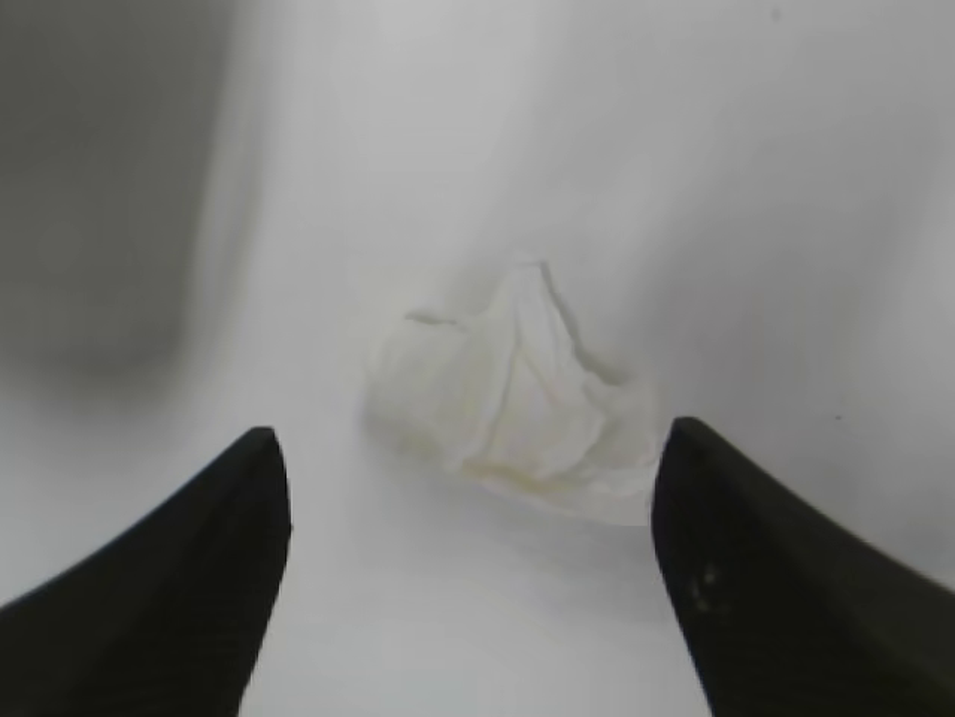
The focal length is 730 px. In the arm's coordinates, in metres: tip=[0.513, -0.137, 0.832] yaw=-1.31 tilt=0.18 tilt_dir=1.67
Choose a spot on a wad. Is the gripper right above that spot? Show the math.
Wad: at (517, 396)
Where the gripper would land: (505, 367)
Offset right in the picture ~ 0.002 m
Offset up in the picture ~ -0.007 m
Picture right, in the arm's axes = (cos(yaw), sin(yaw)) = (cos(-1.31), sin(-1.31)) = (0.258, -0.966)
Picture up, in the arm's axes = (-sin(yaw), cos(yaw)) = (0.966, 0.258)
Move = offset right * picture right + offset up * picture up = 0.002 * (0.258, -0.966) + (-0.007) * (0.966, 0.258) = (-0.006, -0.004) m
Goal = tip + move = (0.513, -0.137) + (-0.006, -0.004) = (0.507, -0.141) m
Distance to move = sqrt((-0.006)**2 + (-0.004)**2) = 0.007 m
Lined up (within 0.02 m)? 0.007 < 0.02, so yes
